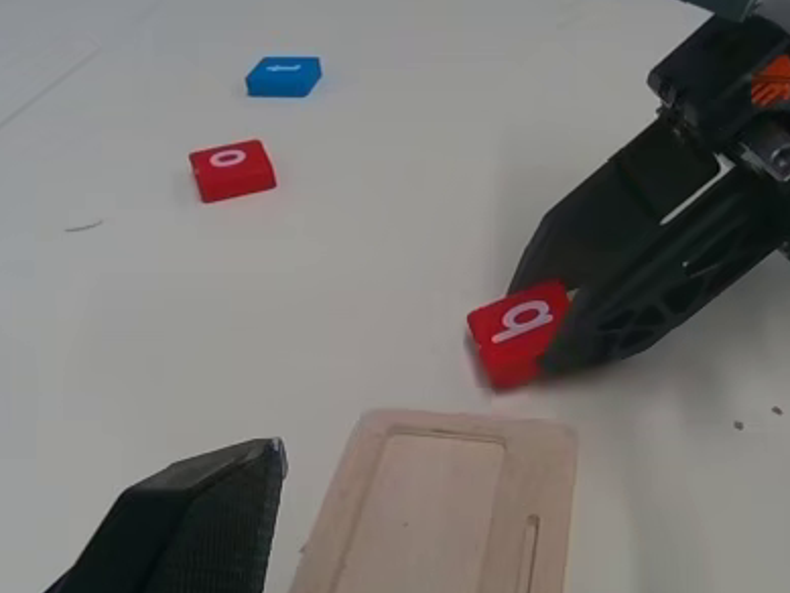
From the image, the width of the red block seen at (236,169) is estimated at 3.0 centimeters.
